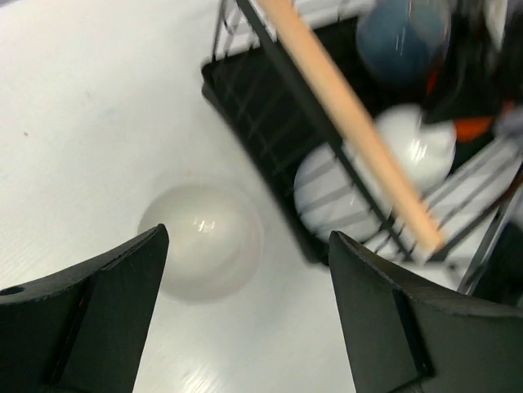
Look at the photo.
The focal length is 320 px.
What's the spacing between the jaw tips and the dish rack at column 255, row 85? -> 31.3 centimeters.
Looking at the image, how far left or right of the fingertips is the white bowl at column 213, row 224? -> 4.5 centimeters to the left.
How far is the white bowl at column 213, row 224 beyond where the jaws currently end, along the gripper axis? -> 11.4 centimeters.
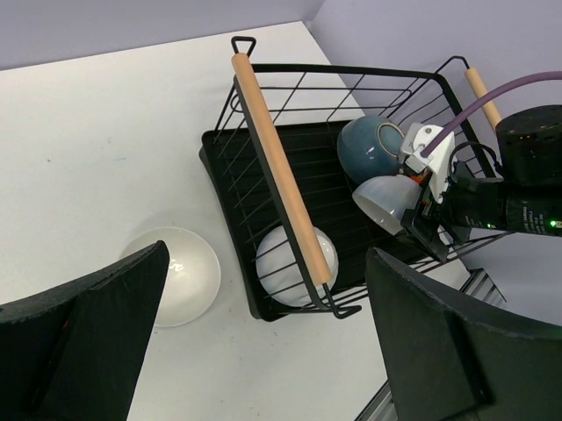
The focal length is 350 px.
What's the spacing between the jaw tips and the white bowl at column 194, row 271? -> 31.0 centimeters.
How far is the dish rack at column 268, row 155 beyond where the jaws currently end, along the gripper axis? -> 17.6 centimeters.
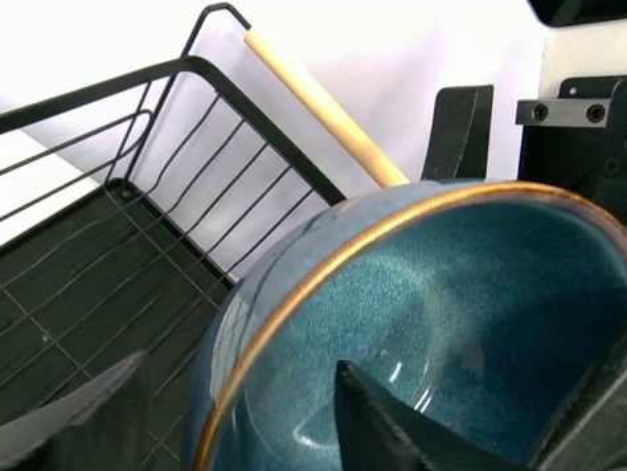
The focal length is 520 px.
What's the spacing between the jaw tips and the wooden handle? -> 29.9 centimeters.
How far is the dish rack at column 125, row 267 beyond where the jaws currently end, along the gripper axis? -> 22.8 centimeters.
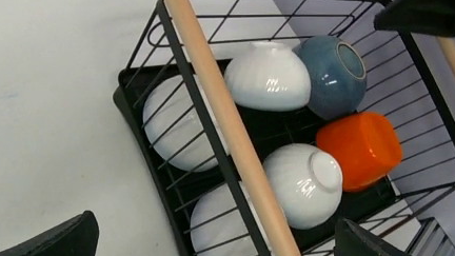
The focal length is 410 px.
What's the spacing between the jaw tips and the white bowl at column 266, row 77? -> 39.4 centimeters.
